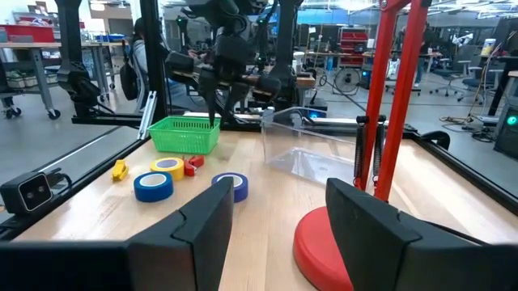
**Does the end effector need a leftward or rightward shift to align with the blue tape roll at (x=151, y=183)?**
Left.

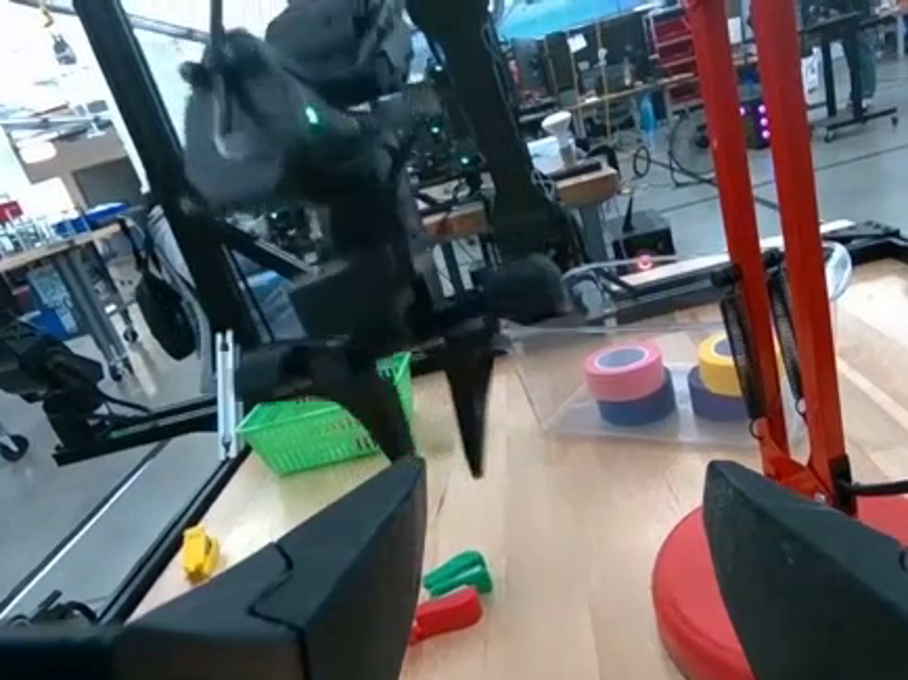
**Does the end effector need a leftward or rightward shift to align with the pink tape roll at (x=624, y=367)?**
Right.

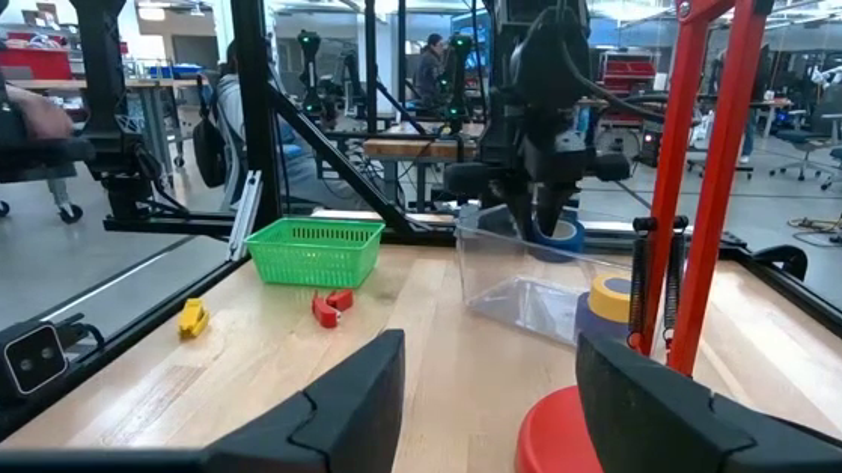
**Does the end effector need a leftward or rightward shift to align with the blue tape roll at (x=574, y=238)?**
Right.

